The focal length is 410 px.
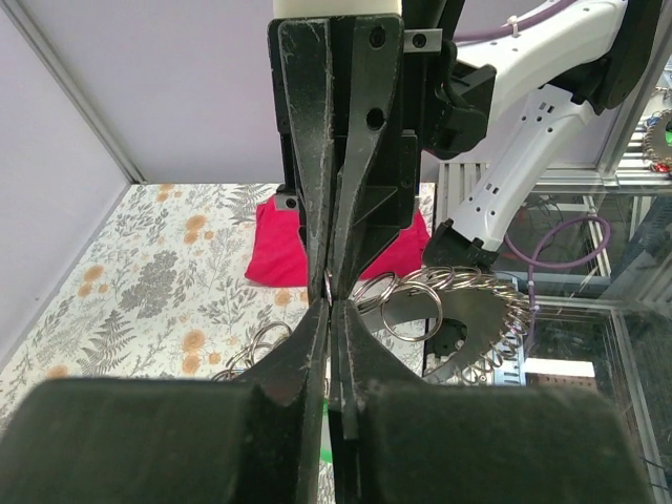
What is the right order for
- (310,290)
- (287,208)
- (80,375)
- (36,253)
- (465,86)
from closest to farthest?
1. (310,290)
2. (287,208)
3. (465,86)
4. (80,375)
5. (36,253)

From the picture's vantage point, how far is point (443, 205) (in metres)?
0.755

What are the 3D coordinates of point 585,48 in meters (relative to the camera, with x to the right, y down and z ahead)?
(0.231, -0.195, 0.377)

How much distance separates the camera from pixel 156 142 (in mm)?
912

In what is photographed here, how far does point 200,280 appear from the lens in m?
0.743

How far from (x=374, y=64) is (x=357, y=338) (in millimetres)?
118

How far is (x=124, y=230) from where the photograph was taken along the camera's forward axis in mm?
869

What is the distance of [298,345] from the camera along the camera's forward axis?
97 mm

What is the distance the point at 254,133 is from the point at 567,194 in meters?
0.623

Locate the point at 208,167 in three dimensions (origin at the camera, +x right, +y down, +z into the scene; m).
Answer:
(-0.302, -0.209, 0.945)

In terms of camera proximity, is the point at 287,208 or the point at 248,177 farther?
the point at 248,177

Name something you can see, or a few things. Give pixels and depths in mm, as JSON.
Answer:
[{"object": "crimson cloth", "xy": [275, 254], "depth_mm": 722}]

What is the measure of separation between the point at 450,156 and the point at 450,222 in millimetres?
216

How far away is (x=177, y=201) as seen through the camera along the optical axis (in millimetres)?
900

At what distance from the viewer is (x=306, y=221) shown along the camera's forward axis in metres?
0.176

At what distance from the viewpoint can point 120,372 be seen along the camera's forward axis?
0.650m

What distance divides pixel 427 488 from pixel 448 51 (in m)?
0.288

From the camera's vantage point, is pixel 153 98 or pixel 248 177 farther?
pixel 248 177
